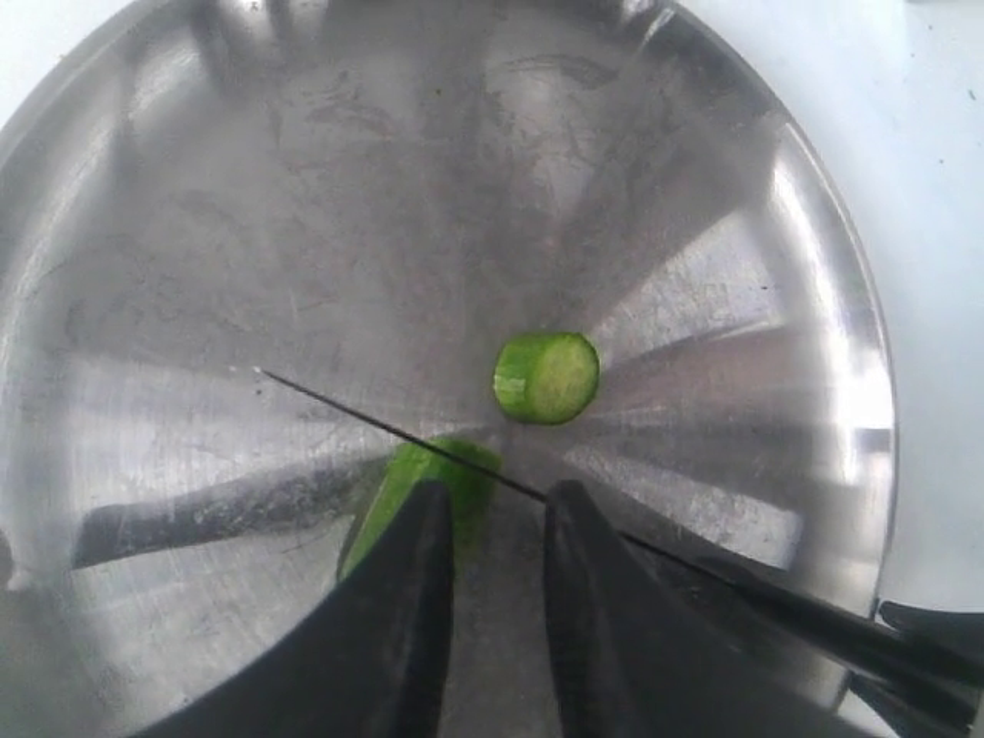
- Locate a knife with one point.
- column 386, row 426
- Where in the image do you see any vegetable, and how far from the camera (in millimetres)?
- column 546, row 377, 177 millimeters
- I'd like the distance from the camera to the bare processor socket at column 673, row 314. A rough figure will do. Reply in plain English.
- I don't see any bare processor socket in this image.
